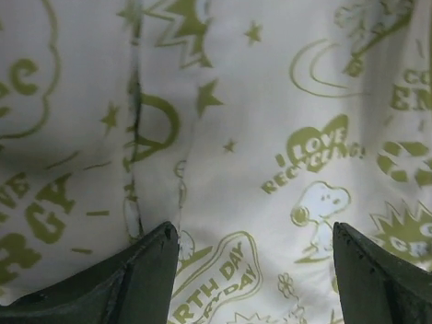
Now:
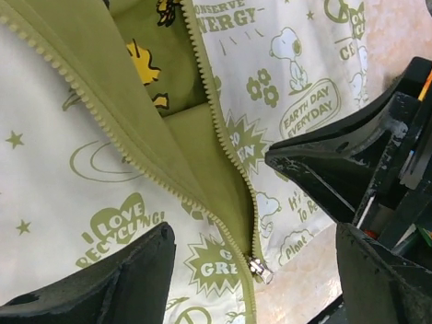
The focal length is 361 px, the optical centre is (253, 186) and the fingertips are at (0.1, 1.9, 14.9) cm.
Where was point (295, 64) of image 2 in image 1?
out of view
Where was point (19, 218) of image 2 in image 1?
[228, 136]
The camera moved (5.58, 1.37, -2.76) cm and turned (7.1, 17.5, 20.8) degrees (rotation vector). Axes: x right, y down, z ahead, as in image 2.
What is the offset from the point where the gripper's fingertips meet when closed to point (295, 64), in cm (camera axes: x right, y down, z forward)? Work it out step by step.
In image 1: out of view, so can't triangulate
Depth by eye ~ 29.9 cm
Right of the camera = (x - centre x) * depth / focal length = (295 - 253) * 29.9 / 361 = 3.5 cm
Down from the camera = (y - centre y) * depth / focal length = (64 - 186) * 29.9 / 361 = -10.1 cm
From the fingertips = (right, down, depth) - fingertips = (3.5, -10.1, 29.9) - (0.1, 1.9, 14.9) = (3.4, -12.0, 15.0) cm
Between the fingers? no
